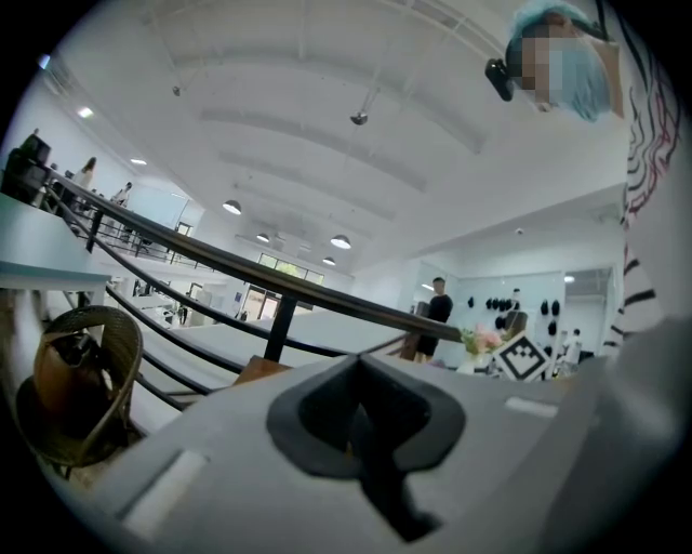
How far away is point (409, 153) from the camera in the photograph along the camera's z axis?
2613 millimetres

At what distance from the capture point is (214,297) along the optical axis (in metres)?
4.648

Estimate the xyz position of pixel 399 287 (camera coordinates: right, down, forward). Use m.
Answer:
(1.160, 0.255, 3.787)

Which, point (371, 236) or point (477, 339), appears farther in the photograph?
point (371, 236)

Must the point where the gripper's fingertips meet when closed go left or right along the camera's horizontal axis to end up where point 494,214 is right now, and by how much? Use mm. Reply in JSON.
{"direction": "right", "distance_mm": 1834}

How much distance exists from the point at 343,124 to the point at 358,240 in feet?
11.800

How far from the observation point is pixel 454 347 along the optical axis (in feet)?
9.999

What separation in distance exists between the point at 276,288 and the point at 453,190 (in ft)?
11.098

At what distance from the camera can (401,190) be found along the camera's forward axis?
361.1 centimetres

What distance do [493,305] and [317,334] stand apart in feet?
12.453

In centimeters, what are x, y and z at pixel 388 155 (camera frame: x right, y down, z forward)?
(76.5, -245.3, 281.0)

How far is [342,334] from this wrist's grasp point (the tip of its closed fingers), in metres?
2.261

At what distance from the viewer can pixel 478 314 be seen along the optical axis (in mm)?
3316

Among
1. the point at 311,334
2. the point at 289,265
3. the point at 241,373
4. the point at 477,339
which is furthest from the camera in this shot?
the point at 289,265

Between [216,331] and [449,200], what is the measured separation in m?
4.274

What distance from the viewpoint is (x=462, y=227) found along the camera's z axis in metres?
2.140

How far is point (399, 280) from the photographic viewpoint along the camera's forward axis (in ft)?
12.688

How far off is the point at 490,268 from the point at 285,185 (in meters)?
5.901

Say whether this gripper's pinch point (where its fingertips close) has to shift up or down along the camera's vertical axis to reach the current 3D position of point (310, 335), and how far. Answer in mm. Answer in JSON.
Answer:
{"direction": "down", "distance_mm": 729}

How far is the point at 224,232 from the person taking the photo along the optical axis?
184.09 inches

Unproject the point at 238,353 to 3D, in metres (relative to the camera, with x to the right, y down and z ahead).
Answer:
(-1.458, 0.998, 1.762)

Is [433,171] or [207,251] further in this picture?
[433,171]

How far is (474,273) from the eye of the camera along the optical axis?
371.7 centimetres

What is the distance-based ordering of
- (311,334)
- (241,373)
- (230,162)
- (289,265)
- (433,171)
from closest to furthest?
(241,373), (311,334), (433,171), (230,162), (289,265)

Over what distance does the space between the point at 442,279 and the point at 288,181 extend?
178.26 inches

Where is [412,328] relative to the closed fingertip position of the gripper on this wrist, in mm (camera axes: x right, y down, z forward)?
(268, 179, 578)

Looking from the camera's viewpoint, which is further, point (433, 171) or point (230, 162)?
point (230, 162)
